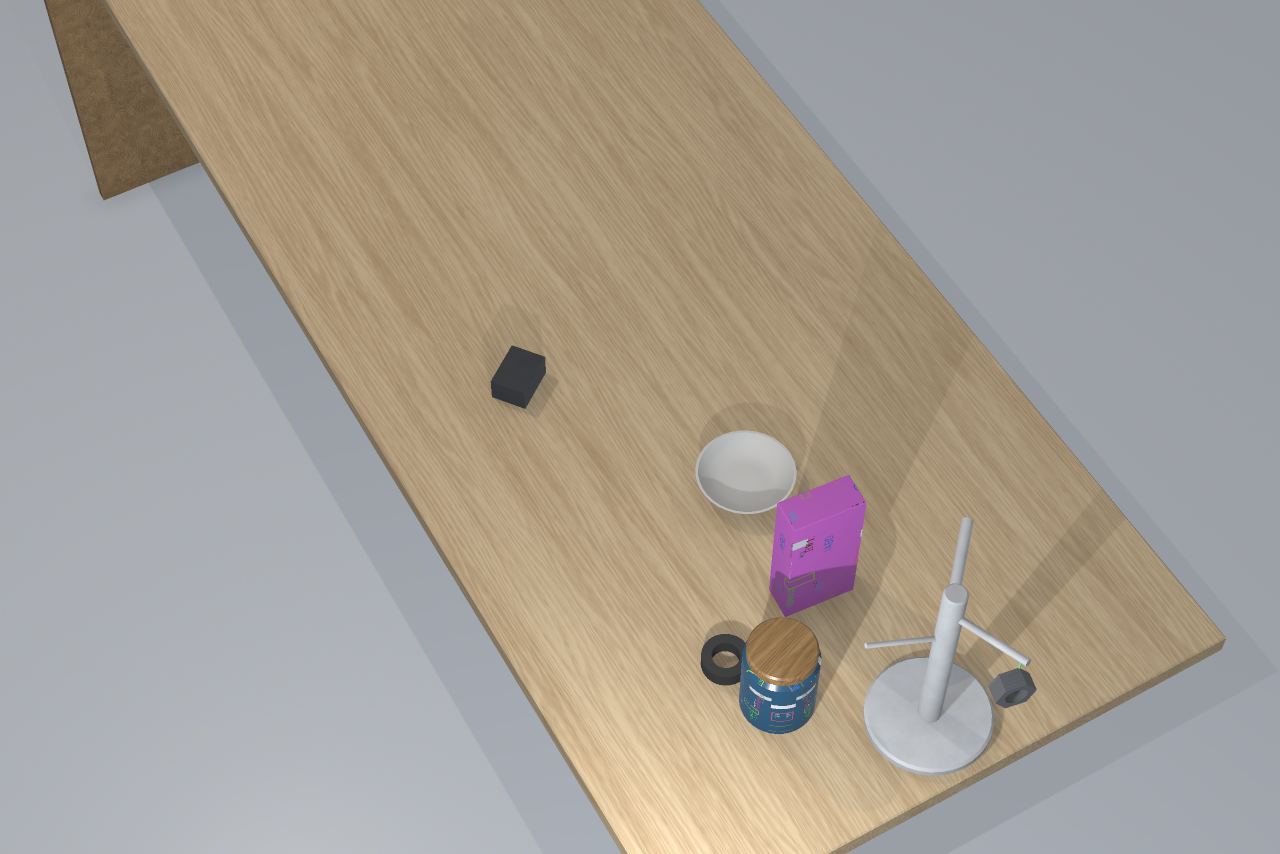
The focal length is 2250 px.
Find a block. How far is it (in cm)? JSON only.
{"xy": [518, 377], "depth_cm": 270.0}
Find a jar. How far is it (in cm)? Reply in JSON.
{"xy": [779, 675], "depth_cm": 236.5}
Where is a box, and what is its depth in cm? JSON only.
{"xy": [816, 545], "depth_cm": 244.4}
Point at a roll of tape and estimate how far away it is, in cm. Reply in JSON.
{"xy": [717, 647], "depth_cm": 250.7}
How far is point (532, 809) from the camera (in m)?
3.29
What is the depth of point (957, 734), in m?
2.44
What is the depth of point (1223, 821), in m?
3.28
